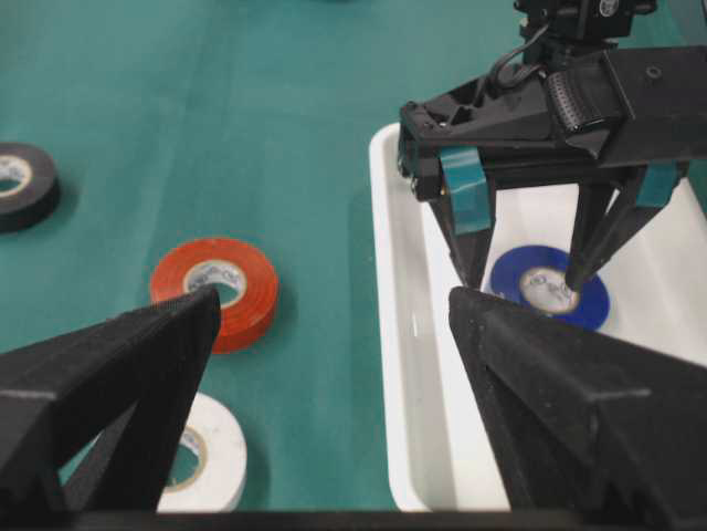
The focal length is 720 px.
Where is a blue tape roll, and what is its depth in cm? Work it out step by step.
Location: (528, 271)
Endpoints: (497, 260), (609, 303)
Apparent size = sqrt((609 - 497)**2 + (303 - 260)**2) = 120 px
Real size ~ 7.2 cm
Distance from the camera = focal length * real size / apparent size = 720 * 7.2 / 120 = 43.2 cm
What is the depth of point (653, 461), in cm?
7.8
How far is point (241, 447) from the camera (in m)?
0.357
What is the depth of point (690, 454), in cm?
7.8
